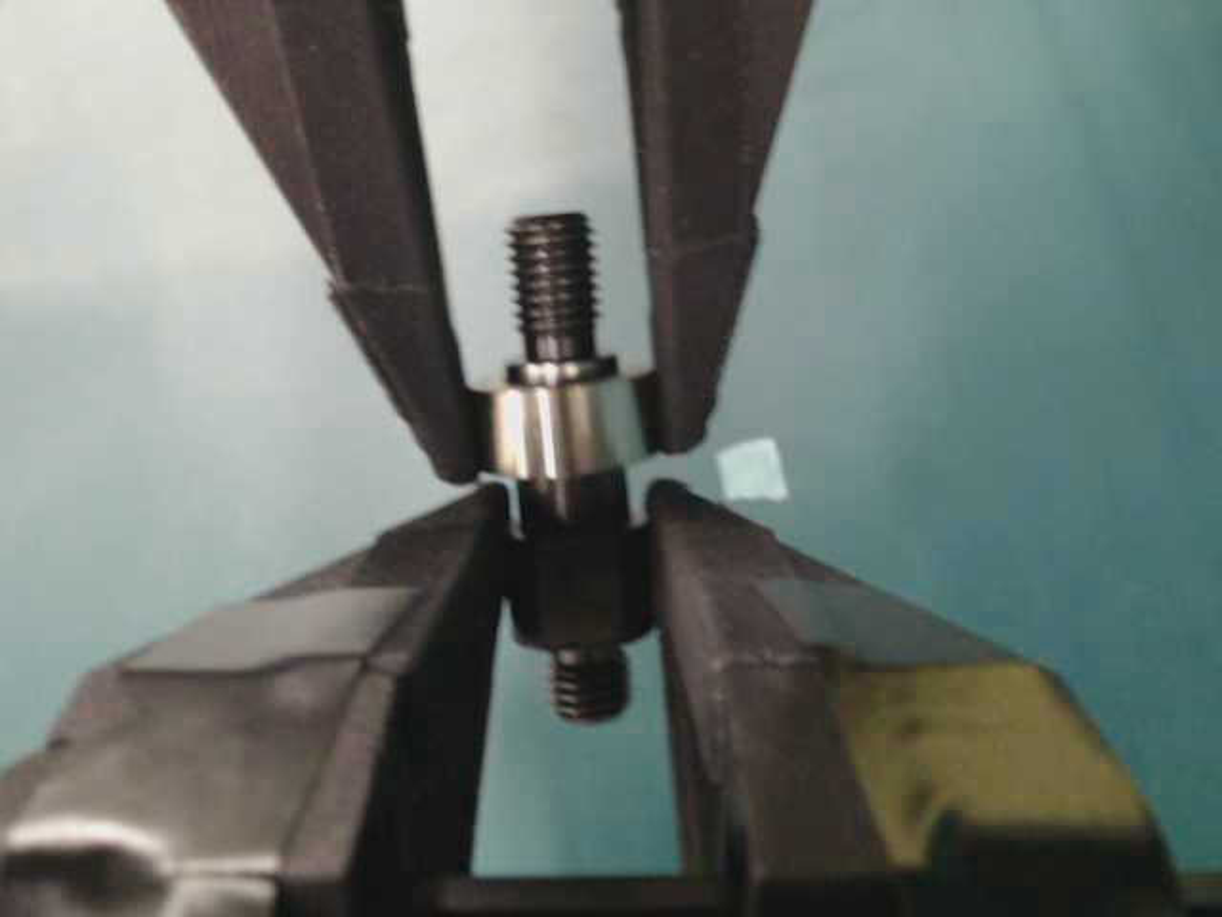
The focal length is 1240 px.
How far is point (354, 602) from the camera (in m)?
0.094
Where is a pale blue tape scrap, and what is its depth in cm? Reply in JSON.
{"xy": [755, 469], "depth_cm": 24.1}
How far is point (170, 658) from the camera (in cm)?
8.0
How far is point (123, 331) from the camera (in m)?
0.279
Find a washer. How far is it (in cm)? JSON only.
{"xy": [558, 430], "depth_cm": 14.1}
